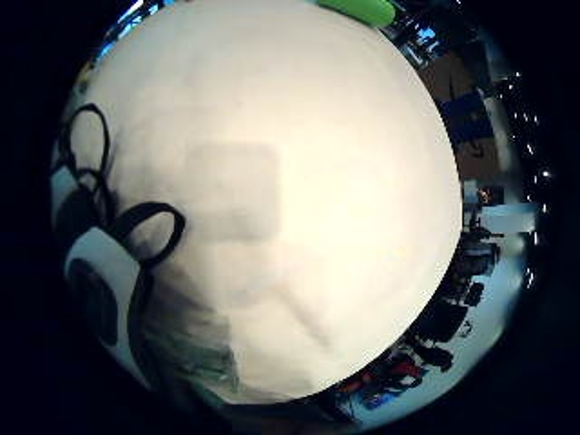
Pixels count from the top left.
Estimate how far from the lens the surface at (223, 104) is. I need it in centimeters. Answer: 8.4
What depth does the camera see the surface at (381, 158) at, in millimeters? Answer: 135
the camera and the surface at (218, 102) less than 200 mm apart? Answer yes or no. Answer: yes
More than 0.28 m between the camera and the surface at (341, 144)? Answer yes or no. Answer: no
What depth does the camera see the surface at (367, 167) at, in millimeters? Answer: 129
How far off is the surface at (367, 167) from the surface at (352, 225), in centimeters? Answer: 6.0
